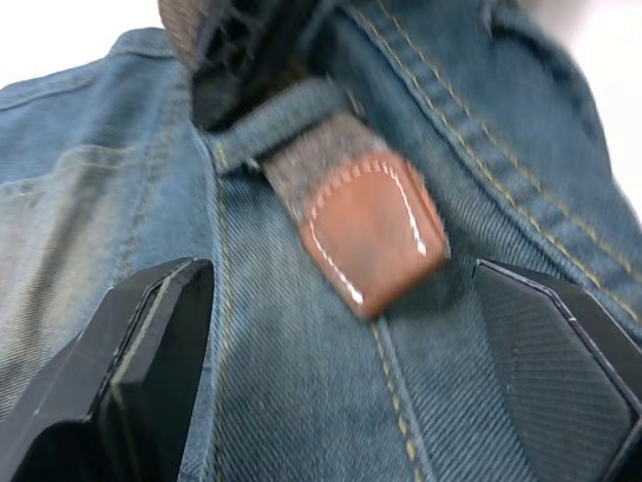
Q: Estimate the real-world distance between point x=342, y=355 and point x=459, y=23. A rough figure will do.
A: about 117 mm
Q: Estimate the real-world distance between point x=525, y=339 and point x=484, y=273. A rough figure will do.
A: about 16 mm
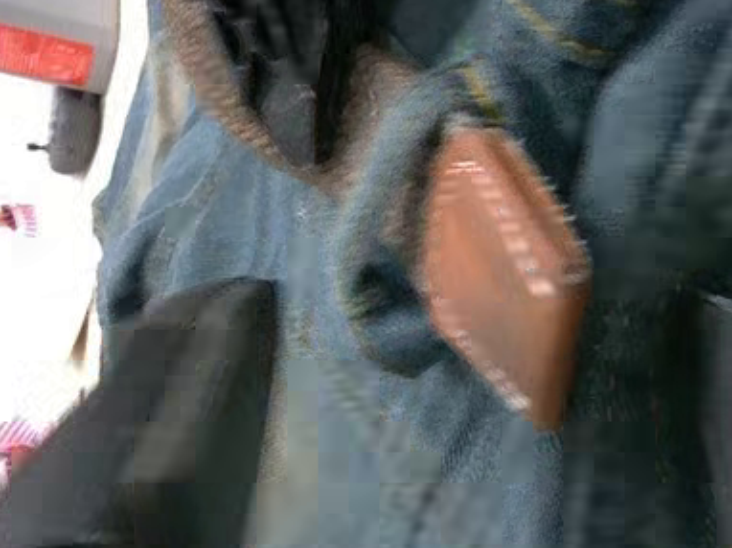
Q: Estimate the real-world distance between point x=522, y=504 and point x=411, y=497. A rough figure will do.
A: about 44 mm
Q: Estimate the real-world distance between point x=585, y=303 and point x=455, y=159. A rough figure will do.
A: about 29 mm
